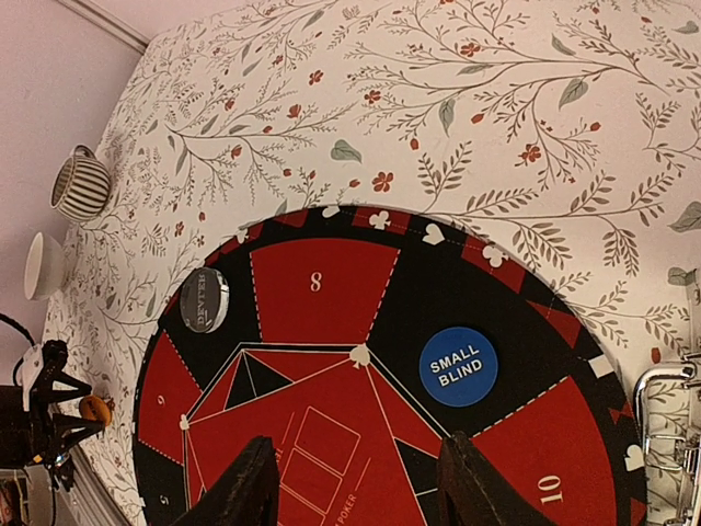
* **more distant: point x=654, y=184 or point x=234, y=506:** point x=654, y=184
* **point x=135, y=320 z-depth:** 15.2 in
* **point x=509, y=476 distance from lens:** 7.2 in
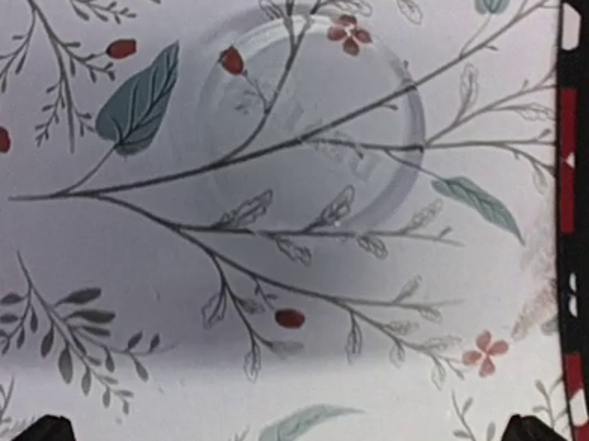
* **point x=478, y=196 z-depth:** 5.6 in
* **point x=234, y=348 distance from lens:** 5.6 in
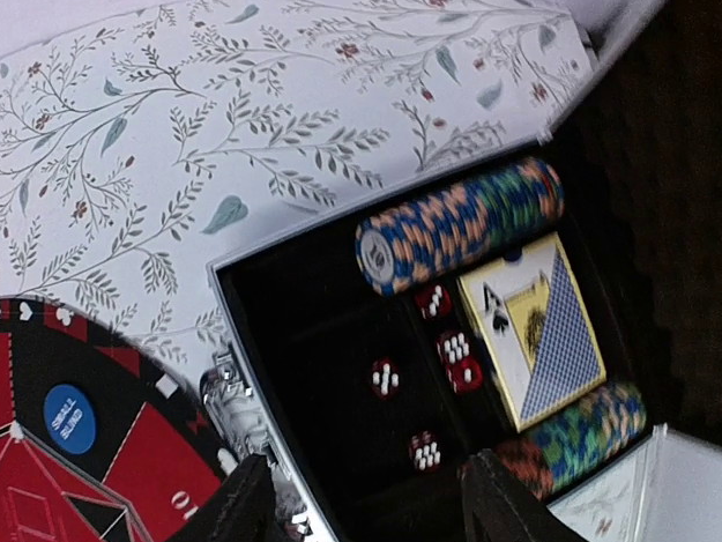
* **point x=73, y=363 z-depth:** 8.3 in
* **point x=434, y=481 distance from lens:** 7.5 in
